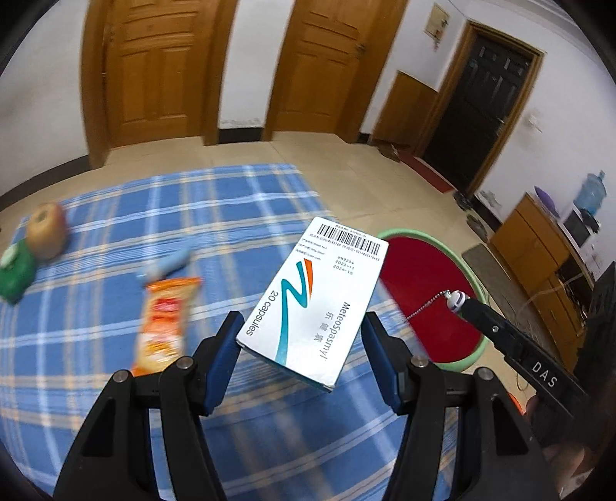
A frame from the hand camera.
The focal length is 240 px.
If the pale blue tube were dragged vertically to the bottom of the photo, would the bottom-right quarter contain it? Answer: no
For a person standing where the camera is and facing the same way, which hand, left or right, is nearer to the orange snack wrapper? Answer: left
